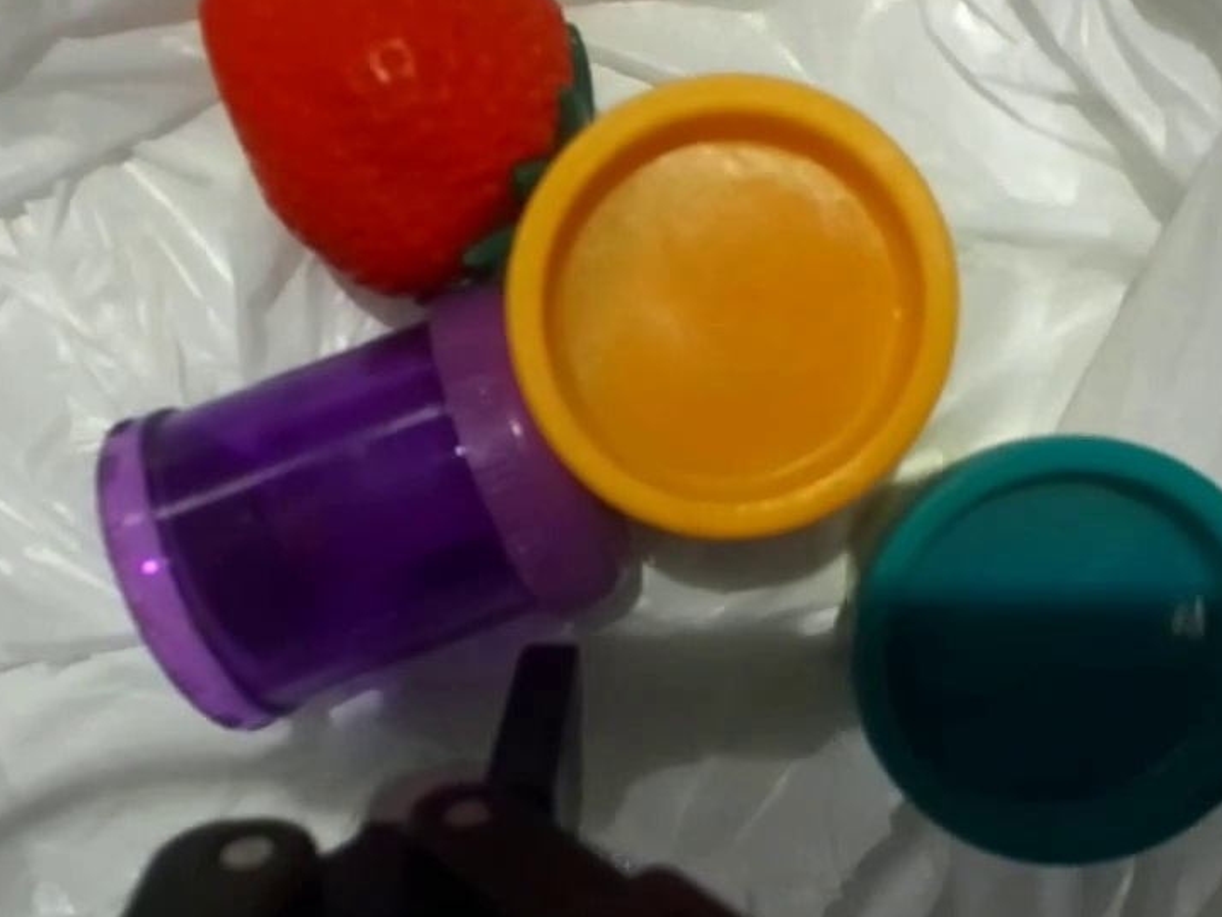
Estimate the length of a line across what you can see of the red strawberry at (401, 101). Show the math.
True size: about 4.6 cm
Edges: (246, 155), (581, 40)
Apparent size = sqrt((581 - 246)^2 + (155 - 40)^2) = 354 px
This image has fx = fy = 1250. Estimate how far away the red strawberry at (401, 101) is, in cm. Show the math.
Depth = focal length * true size / apparent size = 1250 * 4.6 / 354 = 16.2 cm
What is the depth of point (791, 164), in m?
0.144
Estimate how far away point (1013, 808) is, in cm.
15.5
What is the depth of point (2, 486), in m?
0.193
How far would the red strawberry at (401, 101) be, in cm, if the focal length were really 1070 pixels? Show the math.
Depth = focal length * true size / apparent size = 1070 * 4.6 / 354 = 13.9 cm
